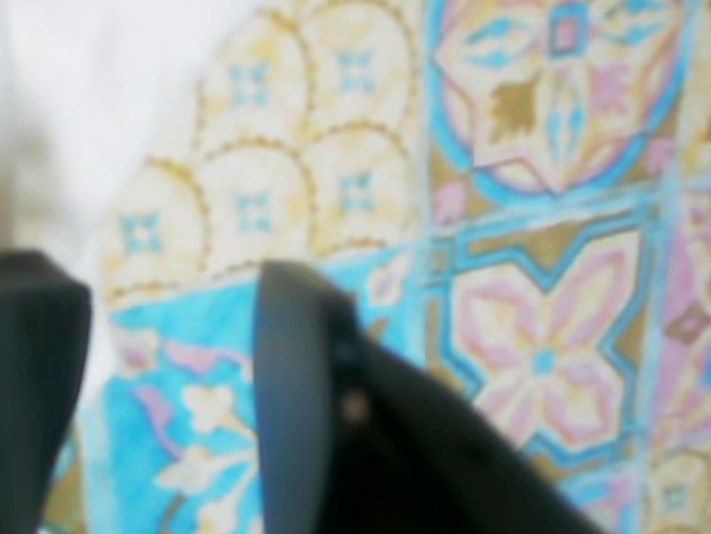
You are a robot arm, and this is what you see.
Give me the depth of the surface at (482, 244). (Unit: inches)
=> It's 9.7 inches away.
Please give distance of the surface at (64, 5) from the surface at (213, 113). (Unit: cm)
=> They're about 4.1 centimetres apart.
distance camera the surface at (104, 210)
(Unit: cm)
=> 18.1 centimetres from the camera.
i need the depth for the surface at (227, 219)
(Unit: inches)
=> Around 7.9 inches.
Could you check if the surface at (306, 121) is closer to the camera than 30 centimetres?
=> Yes.
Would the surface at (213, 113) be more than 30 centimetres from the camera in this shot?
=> No.
